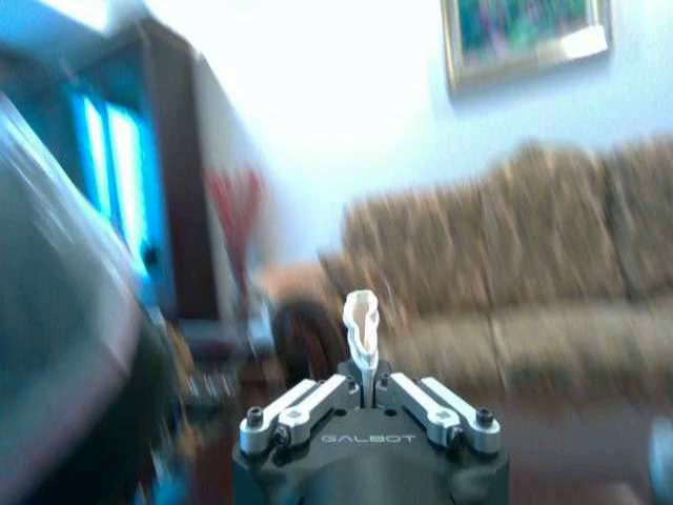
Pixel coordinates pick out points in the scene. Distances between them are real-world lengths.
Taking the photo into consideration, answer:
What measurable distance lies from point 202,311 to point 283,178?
0.930 meters

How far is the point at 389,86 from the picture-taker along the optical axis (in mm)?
2095

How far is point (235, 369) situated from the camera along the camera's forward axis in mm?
1544

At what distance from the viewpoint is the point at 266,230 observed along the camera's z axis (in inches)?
95.81

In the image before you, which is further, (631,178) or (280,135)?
(280,135)

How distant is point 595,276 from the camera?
1455 mm

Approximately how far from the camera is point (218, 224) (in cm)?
259.7

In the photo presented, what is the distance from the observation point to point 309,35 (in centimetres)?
226.3

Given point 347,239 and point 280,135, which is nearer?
point 347,239

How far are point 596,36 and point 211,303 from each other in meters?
2.647

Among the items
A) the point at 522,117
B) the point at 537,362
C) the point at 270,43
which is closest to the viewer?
the point at 537,362

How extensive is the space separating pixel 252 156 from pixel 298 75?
1.745 ft

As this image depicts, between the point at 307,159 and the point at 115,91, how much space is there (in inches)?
54.74

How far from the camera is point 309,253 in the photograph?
230.8 cm

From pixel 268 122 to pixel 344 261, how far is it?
129.1cm

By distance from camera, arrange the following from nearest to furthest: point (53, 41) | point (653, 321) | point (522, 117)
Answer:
point (653, 321), point (522, 117), point (53, 41)

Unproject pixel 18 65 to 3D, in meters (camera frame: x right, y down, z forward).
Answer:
(-2.732, -1.233, 2.883)

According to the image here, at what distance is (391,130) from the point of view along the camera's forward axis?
6.897 feet

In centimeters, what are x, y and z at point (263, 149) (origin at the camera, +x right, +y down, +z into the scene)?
(-54.5, -58.3, 242.4)

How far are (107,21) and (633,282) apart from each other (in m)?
3.665

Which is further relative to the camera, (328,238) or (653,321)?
(328,238)

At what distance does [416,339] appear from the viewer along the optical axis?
1335 millimetres

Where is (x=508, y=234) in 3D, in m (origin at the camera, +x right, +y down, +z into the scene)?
(0.801, -0.090, 1.619)
